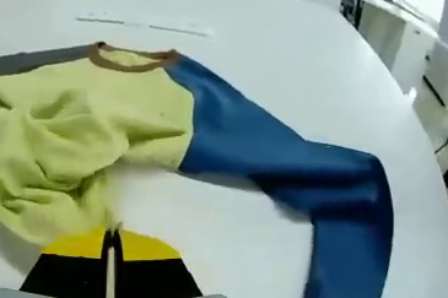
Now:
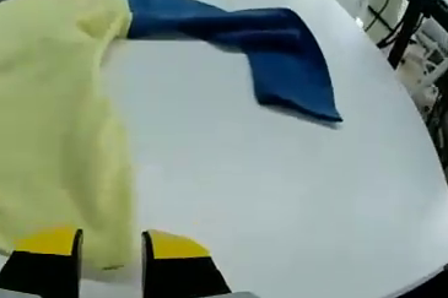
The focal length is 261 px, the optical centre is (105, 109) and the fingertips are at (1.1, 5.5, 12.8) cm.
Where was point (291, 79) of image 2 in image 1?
[349, 267]
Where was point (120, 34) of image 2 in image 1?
[172, 163]
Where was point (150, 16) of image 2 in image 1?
[215, 143]
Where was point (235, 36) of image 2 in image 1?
[308, 199]
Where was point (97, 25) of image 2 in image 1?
[148, 135]
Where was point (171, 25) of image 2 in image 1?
[238, 167]
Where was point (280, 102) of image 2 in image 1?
out of view
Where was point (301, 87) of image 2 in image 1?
[355, 278]
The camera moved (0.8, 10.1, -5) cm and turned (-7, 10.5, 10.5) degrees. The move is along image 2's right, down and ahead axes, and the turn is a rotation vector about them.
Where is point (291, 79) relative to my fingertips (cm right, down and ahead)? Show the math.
In image 1: (349, 267)
Lens distortion: too large to triangulate
Depth by eye ≈ 20.0 cm
Right of the camera ≈ 17.6 cm
Down from the camera ≈ -2.8 cm
From the fingertips = (right, down, depth) − fingertips = (17.6, -2.8, 20.0) − (1.1, 5.5, 12.8) = (16.5, -8.3, 7.2) cm
Between the fingers? no
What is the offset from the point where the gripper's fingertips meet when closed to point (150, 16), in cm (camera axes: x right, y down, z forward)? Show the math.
In image 1: (215, 143)
Lens distortion: too large to triangulate
Depth by eye ≈ 28.1 cm
Right of the camera ≈ 5.1 cm
Down from the camera ≈ -10.6 cm
From the fingertips = (right, down, depth) − fingertips = (5.1, -10.6, 28.1) − (1.1, 5.5, 12.8) = (4.0, -16.1, 15.3) cm
Between the fingers? no
